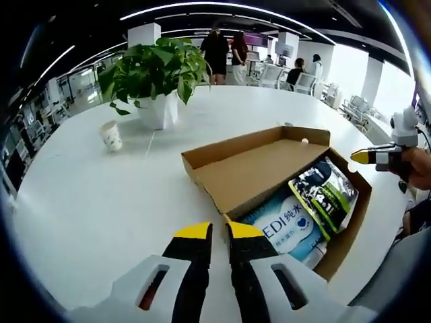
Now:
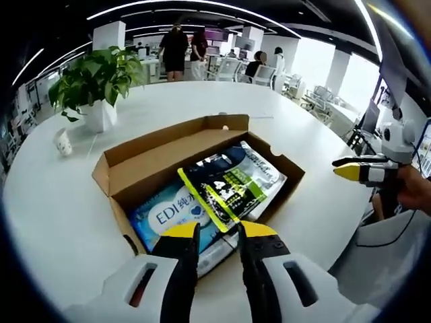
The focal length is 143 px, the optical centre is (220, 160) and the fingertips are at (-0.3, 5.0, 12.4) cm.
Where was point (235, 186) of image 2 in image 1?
[331, 199]
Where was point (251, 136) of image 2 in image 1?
[332, 153]
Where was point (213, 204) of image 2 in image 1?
[319, 216]
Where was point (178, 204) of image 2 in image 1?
[284, 217]
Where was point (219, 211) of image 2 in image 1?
[323, 222]
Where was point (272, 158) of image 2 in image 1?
[348, 174]
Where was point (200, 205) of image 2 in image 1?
[306, 217]
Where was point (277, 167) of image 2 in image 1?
[352, 183]
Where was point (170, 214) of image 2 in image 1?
[278, 227]
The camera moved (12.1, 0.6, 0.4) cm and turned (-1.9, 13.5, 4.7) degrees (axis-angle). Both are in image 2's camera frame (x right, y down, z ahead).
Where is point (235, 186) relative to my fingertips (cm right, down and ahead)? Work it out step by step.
Same point in image 1: (331, 199)
Lens distortion: too large to triangulate
Depth: about 21.7 cm
Right of the camera = (x - centre x) * depth / focal length = (235 - 220) * 21.7 / 143 = 2.3 cm
Down from the camera = (y - centre y) * depth / focal length = (186 - 160) * 21.7 / 143 = 3.9 cm
From the fingertips = (right, down, depth) - fingertips = (2.3, 3.9, 21.7) - (-0.3, 5.0, 12.4) = (2.6, -1.1, 9.3) cm
Between the fingers? no
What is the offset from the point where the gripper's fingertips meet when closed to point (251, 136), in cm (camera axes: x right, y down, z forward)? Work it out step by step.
Same point in image 1: (332, 153)
Lens distortion: too large to triangulate
Depth: about 29.6 cm
Right of the camera: about 6.6 cm
Down from the camera: about -5.0 cm
From the fingertips = (right, down, depth) - fingertips = (6.6, -5.0, 29.6) - (-0.3, 5.0, 12.4) = (6.9, -10.0, 17.2) cm
Between the fingers? no
